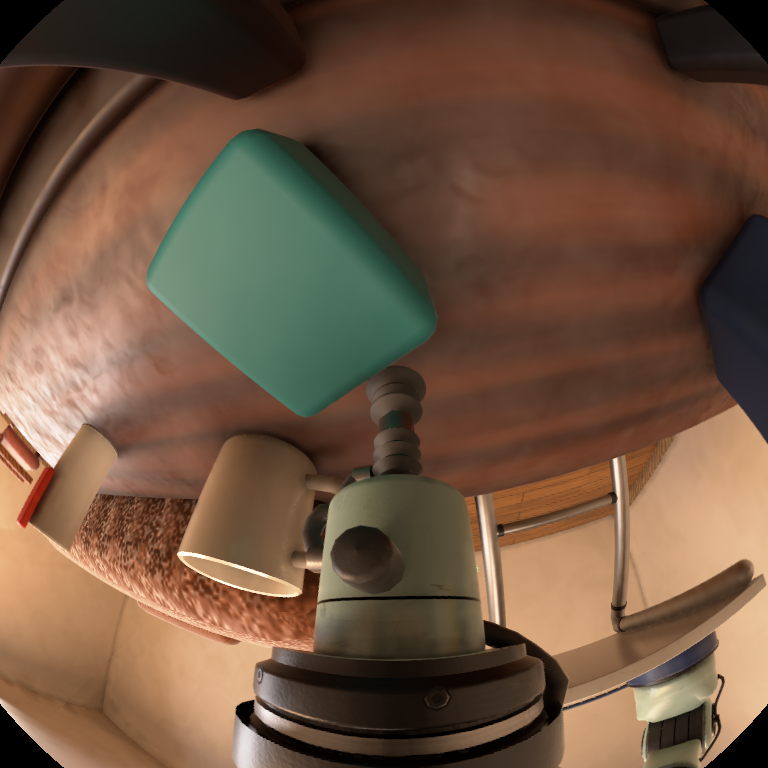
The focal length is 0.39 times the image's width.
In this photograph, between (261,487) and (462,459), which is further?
(462,459)

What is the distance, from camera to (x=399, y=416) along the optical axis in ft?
0.343

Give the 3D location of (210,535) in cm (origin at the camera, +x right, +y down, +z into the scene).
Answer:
(-9.5, 8.3, 13.2)

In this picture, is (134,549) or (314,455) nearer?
(314,455)

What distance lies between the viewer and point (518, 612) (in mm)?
1724

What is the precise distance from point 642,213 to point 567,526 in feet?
9.064

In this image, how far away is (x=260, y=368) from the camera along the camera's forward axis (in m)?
0.101

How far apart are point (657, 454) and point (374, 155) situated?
2298mm

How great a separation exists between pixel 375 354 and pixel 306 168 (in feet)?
0.201

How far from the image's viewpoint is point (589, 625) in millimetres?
1397

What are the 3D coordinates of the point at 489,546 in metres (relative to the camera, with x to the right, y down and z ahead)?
(0.285, 0.438, 0.698)

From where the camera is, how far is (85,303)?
12.8 centimetres

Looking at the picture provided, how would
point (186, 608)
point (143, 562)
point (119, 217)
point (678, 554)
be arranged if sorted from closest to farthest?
point (119, 217) → point (186, 608) → point (143, 562) → point (678, 554)

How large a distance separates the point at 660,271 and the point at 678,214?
3.8cm

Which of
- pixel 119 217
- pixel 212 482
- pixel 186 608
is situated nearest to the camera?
pixel 119 217

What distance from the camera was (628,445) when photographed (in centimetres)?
21.0

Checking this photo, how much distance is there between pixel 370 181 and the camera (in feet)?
0.337

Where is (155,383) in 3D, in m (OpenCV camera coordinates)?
(-0.162, 0.000, 0.172)

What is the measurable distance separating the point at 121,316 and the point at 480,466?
0.276 m

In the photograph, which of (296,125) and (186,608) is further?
(186,608)

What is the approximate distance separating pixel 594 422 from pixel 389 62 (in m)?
0.251

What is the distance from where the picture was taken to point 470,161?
9.5 centimetres

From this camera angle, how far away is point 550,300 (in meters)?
0.133
